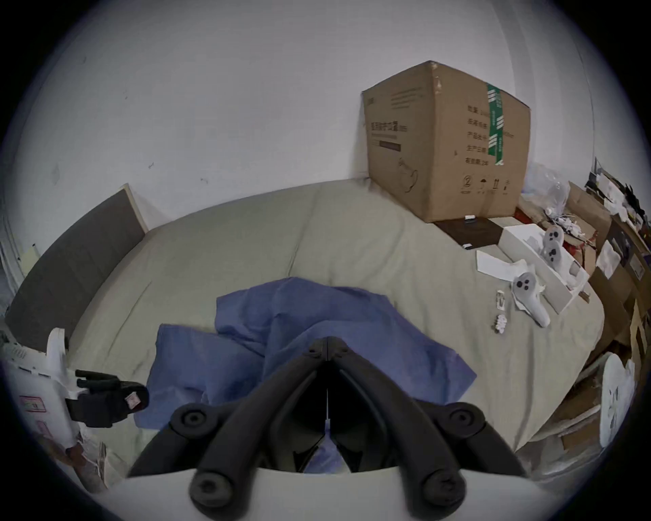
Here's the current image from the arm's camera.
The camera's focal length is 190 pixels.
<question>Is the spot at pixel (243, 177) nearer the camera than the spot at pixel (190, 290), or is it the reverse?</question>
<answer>spot at pixel (190, 290)</answer>
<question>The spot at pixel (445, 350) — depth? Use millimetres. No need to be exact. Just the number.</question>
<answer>232</answer>
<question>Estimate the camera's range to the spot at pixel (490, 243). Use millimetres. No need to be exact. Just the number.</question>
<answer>430</answer>
